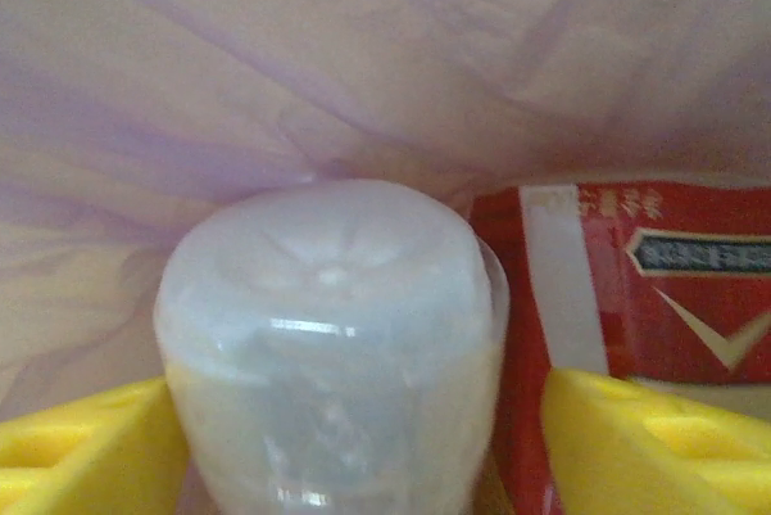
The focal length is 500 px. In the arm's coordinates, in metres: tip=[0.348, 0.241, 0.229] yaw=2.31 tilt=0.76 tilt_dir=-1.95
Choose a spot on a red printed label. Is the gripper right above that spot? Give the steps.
Red printed label: at (630, 298)
Spot straight below the gripper: (367, 397)
Offset right in the picture ≈ 0.047 m
Offset up in the picture ≈ 0.017 m
Picture right, in the arm's axes = (cos(yaw), sin(yaw)) = (cos(2.31), sin(2.31)) = (-0.674, 0.739)
Picture up, in the arm's axes = (-sin(yaw), cos(yaw)) = (-0.739, -0.674)
Move = offset right × picture right + offset up × picture up = 0.047 × (-0.674, 0.739) + 0.017 × (-0.739, -0.674) = (-0.044, 0.023) m
Goal = tip + move = (0.348, 0.241) + (-0.044, 0.023) = (0.304, 0.264) m
Length of the move = √((-0.044)² + 0.023²) = 0.050 m
Lined up (within 0.02 m)? 0.050 ≥ 0.02, so no
